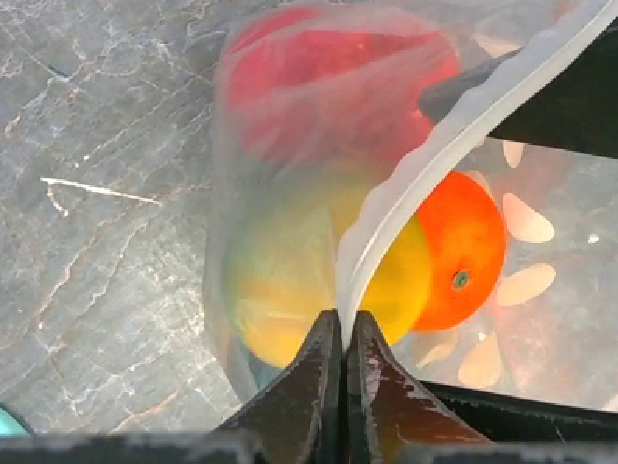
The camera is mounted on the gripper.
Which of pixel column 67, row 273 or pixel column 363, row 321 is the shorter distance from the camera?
pixel column 363, row 321
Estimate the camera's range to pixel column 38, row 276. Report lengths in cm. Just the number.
36.6
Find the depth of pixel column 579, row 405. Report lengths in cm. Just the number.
39.9
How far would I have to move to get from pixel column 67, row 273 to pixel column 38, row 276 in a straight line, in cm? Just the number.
1.7
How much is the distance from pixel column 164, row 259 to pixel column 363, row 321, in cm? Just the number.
25.6
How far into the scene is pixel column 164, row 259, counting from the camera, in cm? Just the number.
36.9
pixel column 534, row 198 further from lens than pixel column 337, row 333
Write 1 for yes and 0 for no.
1
